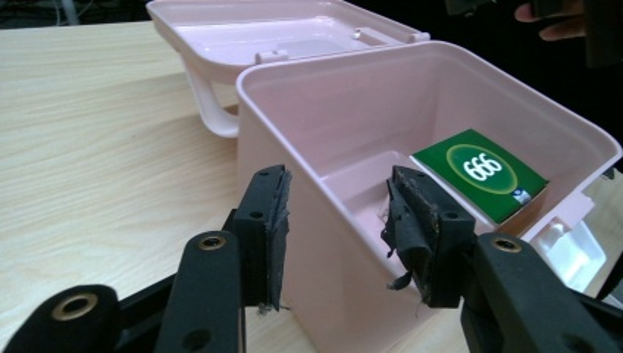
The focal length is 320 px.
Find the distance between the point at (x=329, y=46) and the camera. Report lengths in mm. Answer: 337 mm.
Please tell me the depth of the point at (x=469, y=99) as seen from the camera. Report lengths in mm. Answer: 286 mm.
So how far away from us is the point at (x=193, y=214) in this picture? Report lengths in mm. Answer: 259 mm.
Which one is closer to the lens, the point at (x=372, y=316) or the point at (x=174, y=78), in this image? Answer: The point at (x=372, y=316).
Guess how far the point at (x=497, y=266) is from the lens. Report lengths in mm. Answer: 63 mm.
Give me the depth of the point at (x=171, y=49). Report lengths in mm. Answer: 427 mm.
